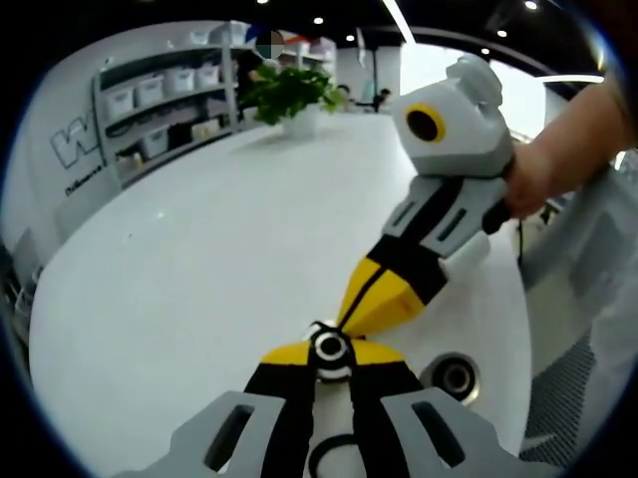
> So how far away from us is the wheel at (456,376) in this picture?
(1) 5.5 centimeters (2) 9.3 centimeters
(2) 9.3 centimeters
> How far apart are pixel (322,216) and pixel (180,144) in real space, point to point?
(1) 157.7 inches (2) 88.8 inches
(2) 88.8 inches
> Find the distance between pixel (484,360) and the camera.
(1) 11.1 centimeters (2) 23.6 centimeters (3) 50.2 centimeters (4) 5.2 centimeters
(1) 11.1 centimeters
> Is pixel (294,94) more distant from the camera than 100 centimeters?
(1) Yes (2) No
(2) No
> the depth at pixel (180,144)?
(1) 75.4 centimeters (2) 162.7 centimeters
(2) 162.7 centimeters
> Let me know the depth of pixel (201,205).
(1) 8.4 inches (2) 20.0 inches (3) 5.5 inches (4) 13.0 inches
(4) 13.0 inches
